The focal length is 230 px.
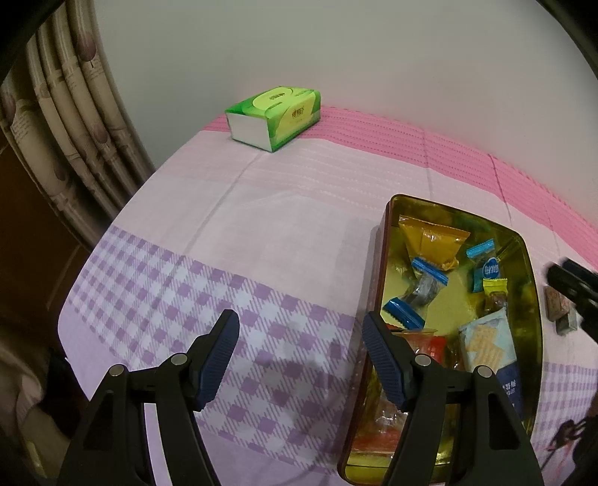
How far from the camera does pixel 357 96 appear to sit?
0.360 metres

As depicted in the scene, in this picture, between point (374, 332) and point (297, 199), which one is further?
point (297, 199)

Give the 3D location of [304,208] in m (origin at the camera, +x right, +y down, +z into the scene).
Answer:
(0.005, -0.050, 0.251)

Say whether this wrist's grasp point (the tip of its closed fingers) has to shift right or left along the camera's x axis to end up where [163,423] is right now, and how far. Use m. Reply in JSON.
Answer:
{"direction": "left", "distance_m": 0.037}

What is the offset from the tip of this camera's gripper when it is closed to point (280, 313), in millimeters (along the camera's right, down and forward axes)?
(-17, 15, 59)

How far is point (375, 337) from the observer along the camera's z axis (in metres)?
0.093

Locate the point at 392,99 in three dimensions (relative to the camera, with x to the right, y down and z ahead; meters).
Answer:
(0.173, -0.290, 0.336)

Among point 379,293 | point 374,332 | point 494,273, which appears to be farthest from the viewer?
point 494,273

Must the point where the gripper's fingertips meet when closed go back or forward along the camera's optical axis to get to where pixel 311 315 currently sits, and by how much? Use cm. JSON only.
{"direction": "forward", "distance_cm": 5.8}

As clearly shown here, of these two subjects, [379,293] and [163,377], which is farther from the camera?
[379,293]

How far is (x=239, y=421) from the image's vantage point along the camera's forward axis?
0.141 metres

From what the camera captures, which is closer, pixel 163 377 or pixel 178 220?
pixel 163 377

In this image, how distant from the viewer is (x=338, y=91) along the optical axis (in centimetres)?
36.6

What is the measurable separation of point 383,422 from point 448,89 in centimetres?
48.0

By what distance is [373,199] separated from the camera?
0.256 m

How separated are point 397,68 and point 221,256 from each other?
419mm

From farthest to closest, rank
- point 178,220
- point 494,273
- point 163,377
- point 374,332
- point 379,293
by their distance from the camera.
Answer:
point 178,220
point 494,273
point 379,293
point 374,332
point 163,377

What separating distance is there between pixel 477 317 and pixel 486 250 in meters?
0.072

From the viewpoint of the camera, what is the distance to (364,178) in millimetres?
276

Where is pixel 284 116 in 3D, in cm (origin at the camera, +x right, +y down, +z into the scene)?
(-2.2, -19.6, 28.7)

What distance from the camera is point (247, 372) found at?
164 mm

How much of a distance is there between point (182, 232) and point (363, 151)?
0.273 meters

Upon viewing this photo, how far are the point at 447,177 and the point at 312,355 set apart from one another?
0.306 metres

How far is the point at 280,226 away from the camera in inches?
9.43

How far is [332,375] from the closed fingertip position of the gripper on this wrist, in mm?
73

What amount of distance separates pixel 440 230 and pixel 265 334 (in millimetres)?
177

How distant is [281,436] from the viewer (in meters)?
0.136
